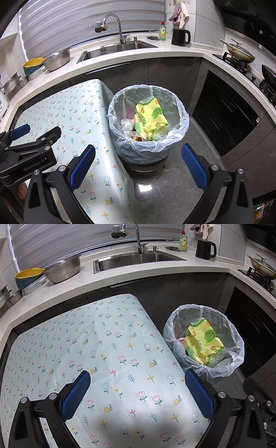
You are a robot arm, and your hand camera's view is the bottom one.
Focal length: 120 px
Q: Which is nearer in depth, the surface at (x=166, y=422) or the surface at (x=131, y=344)? Reply in plain English.
A: That's the surface at (x=166, y=422).
Q: Which is nearer in depth, the pale floral-print tablecloth near (x=101, y=345) or the surface at (x=115, y=254)? Reply in plain English.
A: That's the pale floral-print tablecloth near (x=101, y=345).
Q: Which is nearer in depth, the surface at (x=228, y=278) or the surface at (x=158, y=332)? Reply in plain English.
A: That's the surface at (x=158, y=332).
Q: Which is nearer in depth, the surface at (x=145, y=351) or the surface at (x=220, y=257)? Reply in plain English.
A: That's the surface at (x=145, y=351).
Q: Based on this photo, what's the distance between the pale floral-print tablecloth near (x=101, y=345) and the surface at (x=115, y=254) (mm)? Reply in plain English.
A: 909 mm or so.
